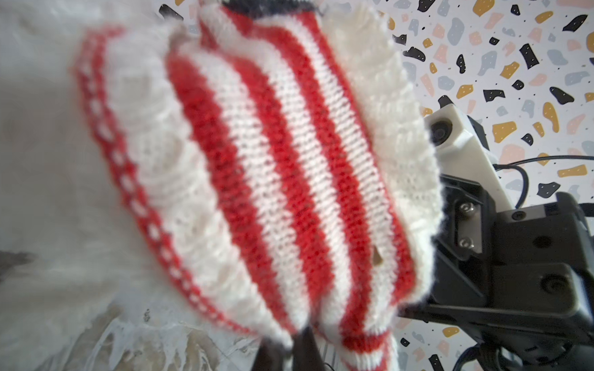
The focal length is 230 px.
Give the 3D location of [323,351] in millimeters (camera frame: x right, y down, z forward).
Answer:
(47, 282, 404)

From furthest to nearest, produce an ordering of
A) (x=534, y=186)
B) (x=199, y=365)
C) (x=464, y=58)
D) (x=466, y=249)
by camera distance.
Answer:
1. (x=464, y=58)
2. (x=534, y=186)
3. (x=199, y=365)
4. (x=466, y=249)

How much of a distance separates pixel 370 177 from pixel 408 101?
21 mm

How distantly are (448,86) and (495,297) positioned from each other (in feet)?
2.042

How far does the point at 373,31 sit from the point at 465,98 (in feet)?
2.173

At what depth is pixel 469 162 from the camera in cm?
16.3

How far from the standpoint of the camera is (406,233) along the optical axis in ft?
0.202

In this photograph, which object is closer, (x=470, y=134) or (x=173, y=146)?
(x=173, y=146)

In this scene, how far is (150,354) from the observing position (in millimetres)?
167

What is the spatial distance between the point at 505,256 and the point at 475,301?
3.2 cm

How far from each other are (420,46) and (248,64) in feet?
2.297

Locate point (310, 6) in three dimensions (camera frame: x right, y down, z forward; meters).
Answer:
(0.004, -0.048, 0.067)

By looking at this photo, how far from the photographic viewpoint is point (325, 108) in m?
0.056

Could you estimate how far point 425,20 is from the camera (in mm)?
594

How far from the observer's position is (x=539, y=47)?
1.806 ft

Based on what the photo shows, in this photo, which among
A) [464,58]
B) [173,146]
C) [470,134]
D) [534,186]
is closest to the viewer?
[173,146]

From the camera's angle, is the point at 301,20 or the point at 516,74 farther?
the point at 516,74

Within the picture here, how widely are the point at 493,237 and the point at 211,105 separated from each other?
148 millimetres

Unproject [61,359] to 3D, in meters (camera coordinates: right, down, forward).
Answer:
(-0.140, 0.097, 0.124)

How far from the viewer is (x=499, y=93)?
0.562 meters

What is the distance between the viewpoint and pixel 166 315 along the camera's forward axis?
0.633ft

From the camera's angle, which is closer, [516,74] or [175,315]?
[175,315]

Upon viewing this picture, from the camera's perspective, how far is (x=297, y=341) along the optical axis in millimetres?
64
